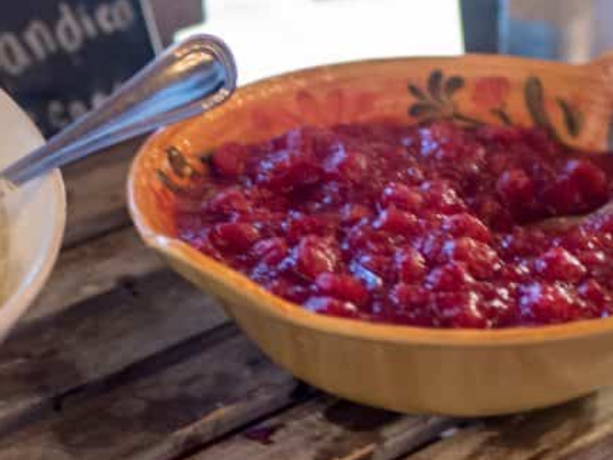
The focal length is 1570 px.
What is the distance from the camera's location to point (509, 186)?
0.80m

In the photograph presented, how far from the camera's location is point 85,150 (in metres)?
0.74

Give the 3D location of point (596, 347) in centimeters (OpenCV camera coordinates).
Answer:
(13, 5, 68)

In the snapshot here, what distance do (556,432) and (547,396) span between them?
0.04 meters

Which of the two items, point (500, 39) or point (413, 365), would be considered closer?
point (413, 365)

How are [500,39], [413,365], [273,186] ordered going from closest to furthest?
[413,365] → [273,186] → [500,39]

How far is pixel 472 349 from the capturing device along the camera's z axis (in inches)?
25.6

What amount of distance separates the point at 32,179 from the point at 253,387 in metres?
0.15

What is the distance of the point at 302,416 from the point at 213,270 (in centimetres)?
12

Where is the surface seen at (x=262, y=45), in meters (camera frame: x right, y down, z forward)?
(-0.05, -0.21, 1.78)

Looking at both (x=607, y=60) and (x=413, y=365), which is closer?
(x=413, y=365)

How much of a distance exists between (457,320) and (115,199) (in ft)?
1.19

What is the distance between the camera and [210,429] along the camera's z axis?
2.47ft

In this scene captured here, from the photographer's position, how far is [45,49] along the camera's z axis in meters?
1.06

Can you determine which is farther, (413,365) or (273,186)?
(273,186)

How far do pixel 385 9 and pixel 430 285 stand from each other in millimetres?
1268

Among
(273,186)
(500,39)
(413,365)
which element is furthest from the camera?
(500,39)

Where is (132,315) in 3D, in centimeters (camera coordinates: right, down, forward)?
(-9, 5, 84)

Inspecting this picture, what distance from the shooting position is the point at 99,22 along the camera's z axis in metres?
1.08

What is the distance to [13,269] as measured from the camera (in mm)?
728

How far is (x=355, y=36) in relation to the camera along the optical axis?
1823mm

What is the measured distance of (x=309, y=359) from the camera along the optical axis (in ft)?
2.31

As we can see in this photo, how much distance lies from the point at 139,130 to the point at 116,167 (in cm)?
27
